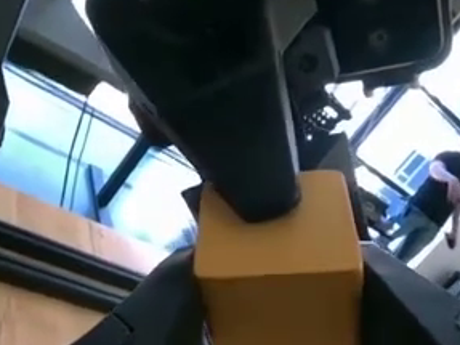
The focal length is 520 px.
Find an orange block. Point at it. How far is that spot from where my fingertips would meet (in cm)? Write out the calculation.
Where the fingertips would meet: pixel (275, 269), depth ≈ 10.9 cm
Orange block: pixel (279, 267), depth ≈ 9.4 cm
Ahead = object depth − fingertip depth = 9.4 − 10.9 = -1.5 cm
Right of the fingertips ≈ -0.1 cm
Down from the fingertips ≈ -0.3 cm
Total distance = √(ahead² + right² + down²) = √((-1.5)² + (-0.1)² + (-0.3)²) = 1.5 cm
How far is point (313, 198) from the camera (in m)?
0.106
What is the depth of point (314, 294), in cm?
9.5
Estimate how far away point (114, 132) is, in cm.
342.3
